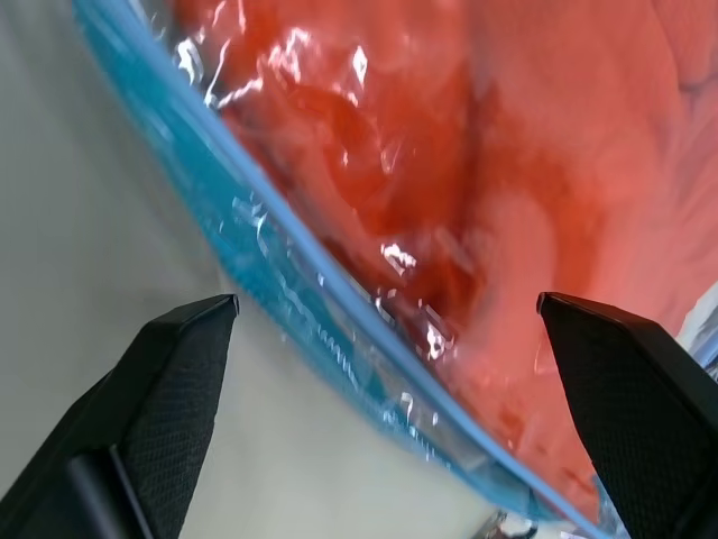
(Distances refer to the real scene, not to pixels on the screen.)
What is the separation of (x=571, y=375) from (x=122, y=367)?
0.081m

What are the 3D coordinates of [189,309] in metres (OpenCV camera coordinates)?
(-0.032, 0.008, 0.085)

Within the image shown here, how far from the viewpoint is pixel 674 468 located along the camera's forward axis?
6.0 centimetres

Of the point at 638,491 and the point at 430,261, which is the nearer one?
the point at 638,491

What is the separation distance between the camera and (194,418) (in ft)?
0.251

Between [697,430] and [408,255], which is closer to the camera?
[697,430]

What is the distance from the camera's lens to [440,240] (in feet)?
0.349

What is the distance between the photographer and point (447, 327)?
0.110 meters

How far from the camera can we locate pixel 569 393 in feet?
0.290

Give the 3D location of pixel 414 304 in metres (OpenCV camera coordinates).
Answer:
(0.015, 0.009, 0.106)

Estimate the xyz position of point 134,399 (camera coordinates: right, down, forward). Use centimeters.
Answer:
(-3.0, 1.8, 6.0)

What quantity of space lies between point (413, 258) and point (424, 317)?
0.015m

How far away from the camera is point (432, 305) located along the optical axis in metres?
0.108

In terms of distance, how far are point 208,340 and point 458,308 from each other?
0.197 ft

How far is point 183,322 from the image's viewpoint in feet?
0.245

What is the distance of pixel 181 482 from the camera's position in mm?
71

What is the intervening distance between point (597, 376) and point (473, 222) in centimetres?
4.6

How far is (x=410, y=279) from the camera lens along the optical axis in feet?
0.343
